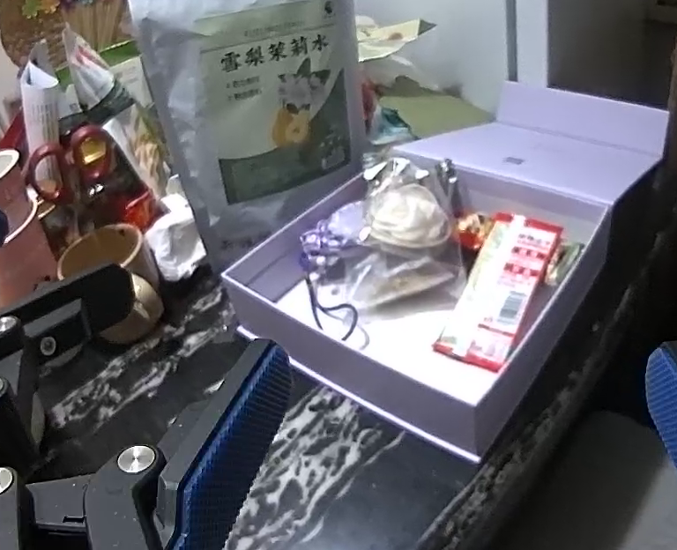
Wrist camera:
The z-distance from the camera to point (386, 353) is 39.1 cm.
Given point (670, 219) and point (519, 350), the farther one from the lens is point (670, 219).
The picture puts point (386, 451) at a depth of 33.2 cm.
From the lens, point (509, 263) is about 39.4 cm away.
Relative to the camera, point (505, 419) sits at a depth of 32.0 cm.
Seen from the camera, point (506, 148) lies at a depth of 51.4 cm.
